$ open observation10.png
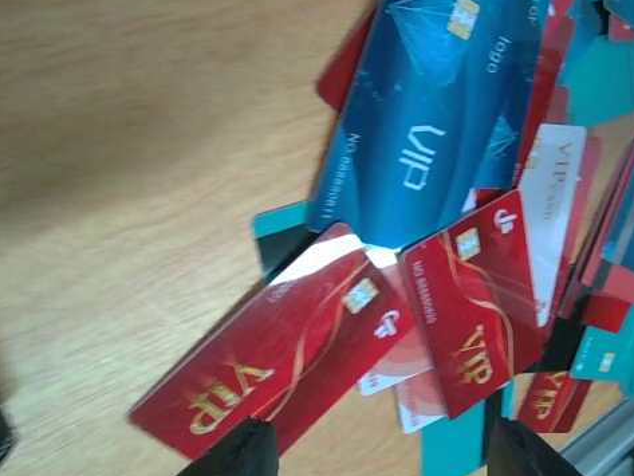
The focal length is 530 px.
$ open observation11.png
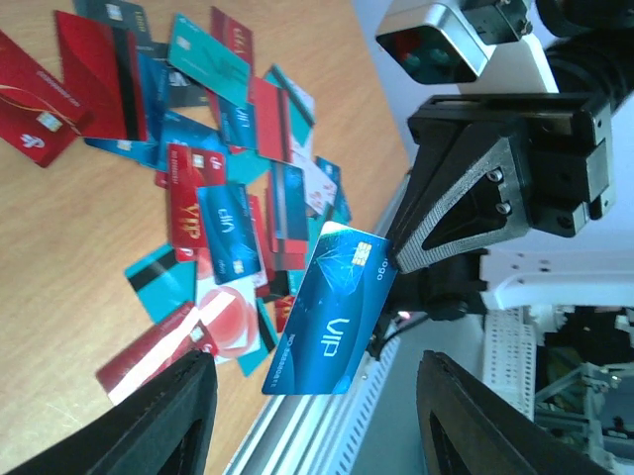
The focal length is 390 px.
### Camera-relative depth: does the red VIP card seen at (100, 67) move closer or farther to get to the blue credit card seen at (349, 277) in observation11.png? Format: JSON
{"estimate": "closer"}

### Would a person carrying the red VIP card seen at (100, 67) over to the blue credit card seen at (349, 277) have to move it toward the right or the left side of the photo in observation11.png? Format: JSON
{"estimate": "right"}

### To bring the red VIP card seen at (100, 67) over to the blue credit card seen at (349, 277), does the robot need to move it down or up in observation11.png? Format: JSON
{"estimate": "down"}

